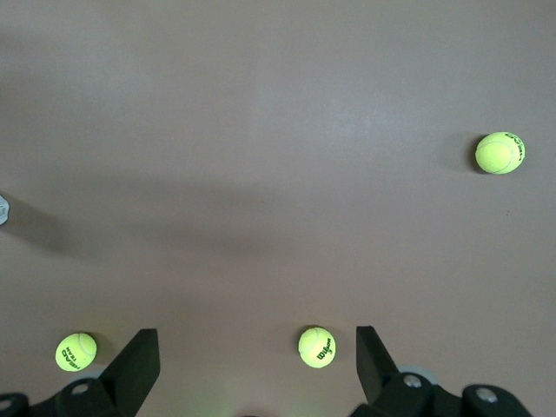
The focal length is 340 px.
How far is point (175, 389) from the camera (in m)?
0.686
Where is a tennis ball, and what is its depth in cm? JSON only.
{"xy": [500, 152], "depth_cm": 51.6}
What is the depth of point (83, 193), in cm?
61.9
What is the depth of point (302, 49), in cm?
55.5
